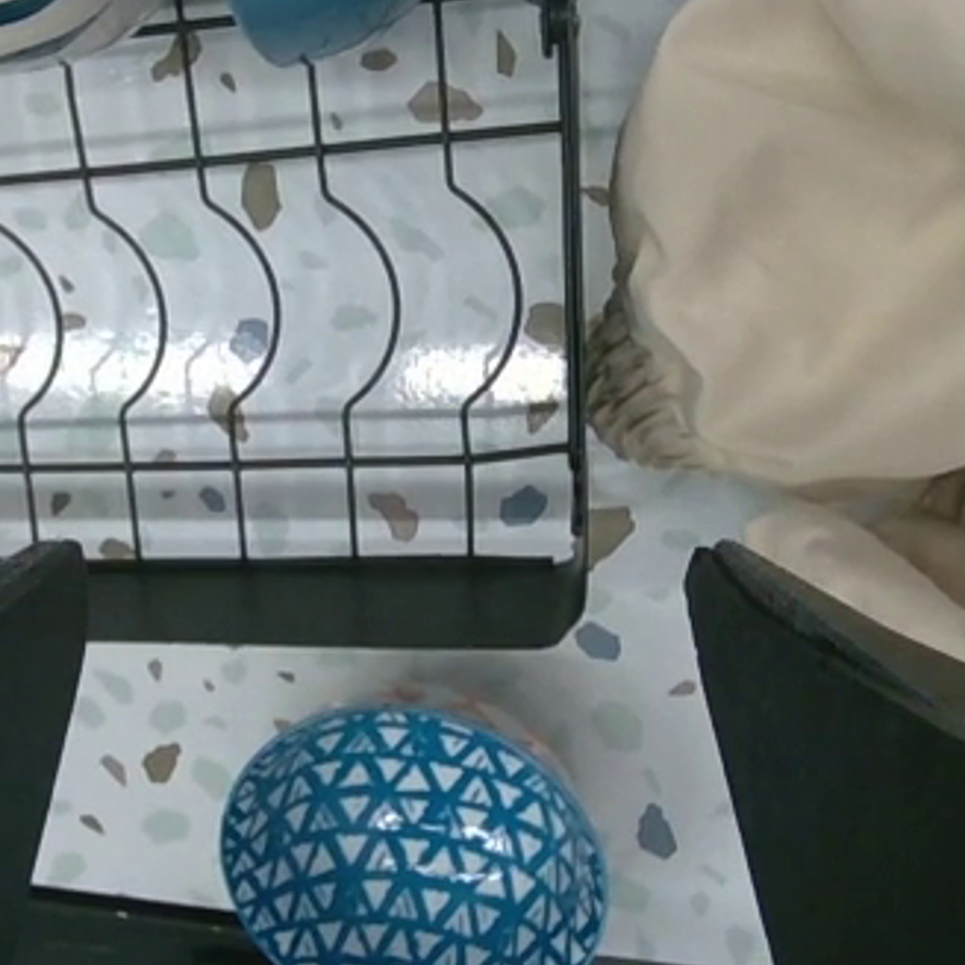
Please estimate how far the blue-white patterned bowl at pixel x=416, y=869 lies ahead of the gripper tips along its pointing axis. (Unit: inches) A rough figure will do. 2 in
